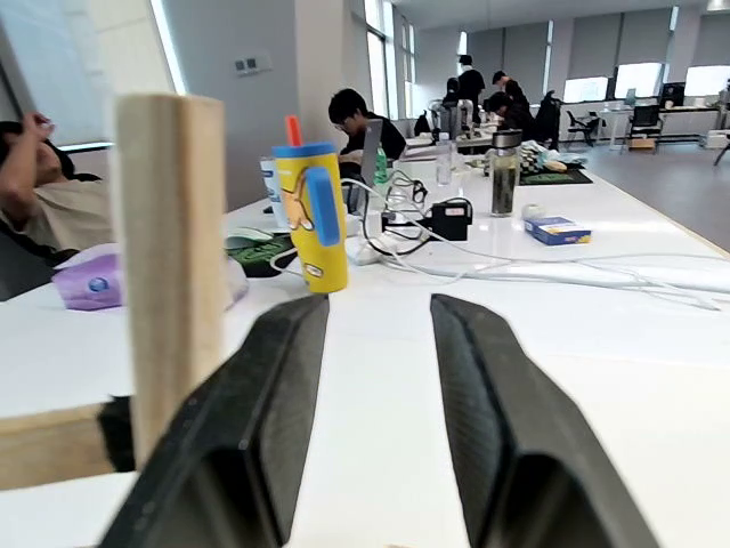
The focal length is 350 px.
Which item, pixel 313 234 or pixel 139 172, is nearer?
pixel 139 172

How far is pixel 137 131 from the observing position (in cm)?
8.0

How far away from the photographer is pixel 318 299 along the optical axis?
0.318ft

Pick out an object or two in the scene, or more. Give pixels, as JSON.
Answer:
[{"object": "window", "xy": [67, 69]}]

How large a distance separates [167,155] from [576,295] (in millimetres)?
442

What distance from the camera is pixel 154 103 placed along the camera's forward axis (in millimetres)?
79

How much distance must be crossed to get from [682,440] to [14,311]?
0.801 m

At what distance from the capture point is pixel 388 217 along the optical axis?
2.206ft

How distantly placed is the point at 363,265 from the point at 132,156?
0.477 meters

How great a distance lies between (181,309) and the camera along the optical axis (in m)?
0.094

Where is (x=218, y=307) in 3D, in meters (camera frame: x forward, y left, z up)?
(0.106, 0.046, -0.005)

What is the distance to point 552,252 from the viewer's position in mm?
524

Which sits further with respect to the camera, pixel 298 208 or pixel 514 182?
pixel 514 182

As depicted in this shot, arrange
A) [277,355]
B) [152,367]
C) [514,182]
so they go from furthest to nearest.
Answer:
[514,182], [152,367], [277,355]

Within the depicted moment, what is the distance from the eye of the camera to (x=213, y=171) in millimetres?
92

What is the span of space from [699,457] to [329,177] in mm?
401

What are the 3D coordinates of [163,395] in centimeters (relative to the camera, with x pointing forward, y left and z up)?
(10.0, 5.9, -3.0)

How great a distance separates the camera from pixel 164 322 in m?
0.094
